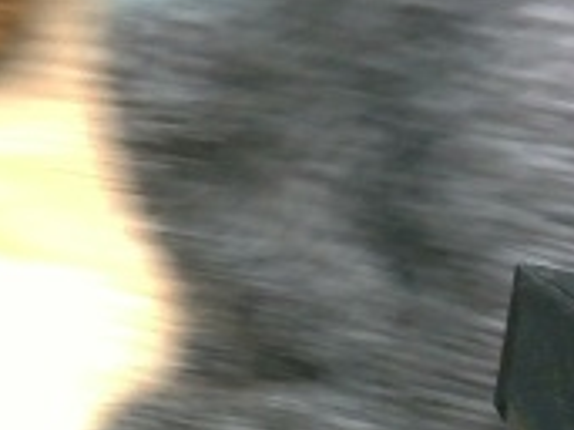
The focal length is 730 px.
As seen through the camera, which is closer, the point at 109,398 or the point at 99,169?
the point at 109,398

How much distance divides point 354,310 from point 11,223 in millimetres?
89

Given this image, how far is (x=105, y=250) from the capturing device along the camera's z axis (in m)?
0.179

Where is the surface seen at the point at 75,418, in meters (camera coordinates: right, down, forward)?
(-0.049, 0.047, 0.161)

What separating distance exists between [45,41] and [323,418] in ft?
0.426

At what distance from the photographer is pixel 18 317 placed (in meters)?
0.170

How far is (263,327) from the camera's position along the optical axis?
0.551 ft

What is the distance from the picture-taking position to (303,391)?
0.164m

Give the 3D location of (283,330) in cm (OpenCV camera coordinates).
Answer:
(-0.1, 2.7, 16.8)

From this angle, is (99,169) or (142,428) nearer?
(142,428)

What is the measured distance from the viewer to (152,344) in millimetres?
170

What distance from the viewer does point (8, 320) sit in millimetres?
169

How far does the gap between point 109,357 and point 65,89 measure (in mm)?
78

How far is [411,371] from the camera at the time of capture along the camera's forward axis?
0.165 m

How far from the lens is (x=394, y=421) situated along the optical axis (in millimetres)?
160

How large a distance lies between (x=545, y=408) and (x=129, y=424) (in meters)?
0.096

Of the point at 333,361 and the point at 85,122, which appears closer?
the point at 333,361

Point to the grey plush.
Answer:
(461, 139)
